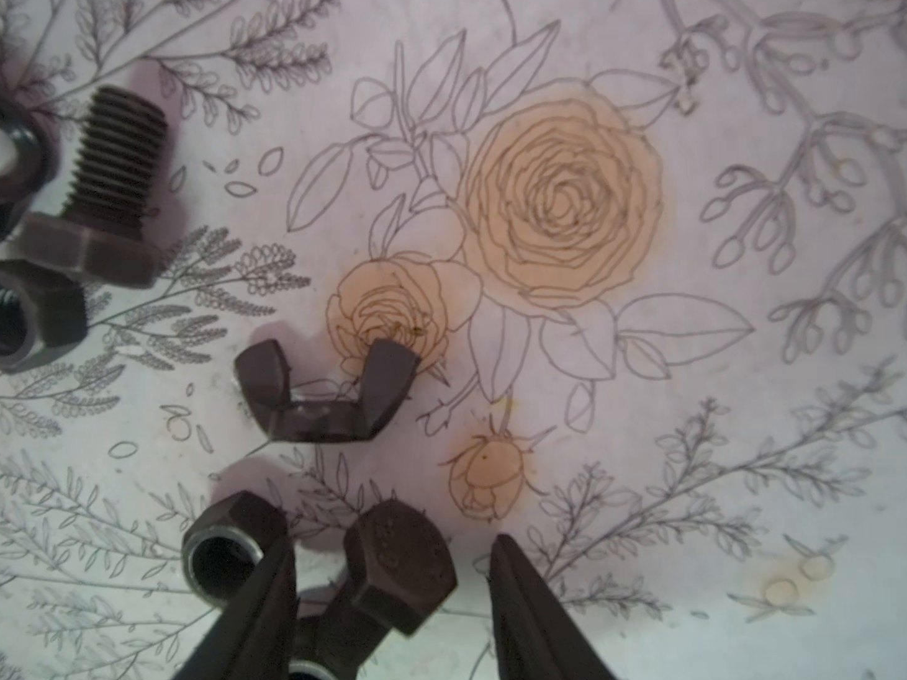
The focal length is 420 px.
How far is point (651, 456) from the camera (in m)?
0.09
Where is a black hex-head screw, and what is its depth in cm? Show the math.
Pixel: (91, 242)
Edge pixels: (81, 275), (140, 97)
Size in pixels = √((140 - 81)² + (275 - 97)²) = 188 px
Actual size ≈ 3.3 cm
Depth = focal length × actual size / size in pixels = 420 × 3.3 / 188 = 7.4 cm
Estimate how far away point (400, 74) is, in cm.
8.3
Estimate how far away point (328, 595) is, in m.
0.10
